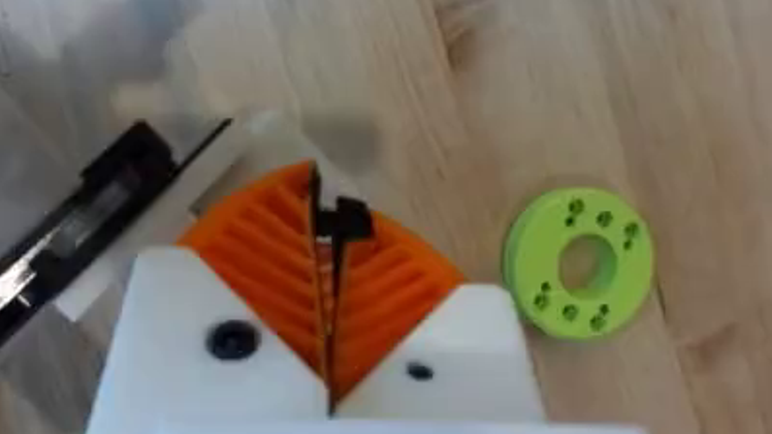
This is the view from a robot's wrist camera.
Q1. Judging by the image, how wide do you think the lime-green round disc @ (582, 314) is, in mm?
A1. Around 91 millimeters across.

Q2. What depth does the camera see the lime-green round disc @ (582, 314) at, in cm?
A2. 40.9 centimeters or so.

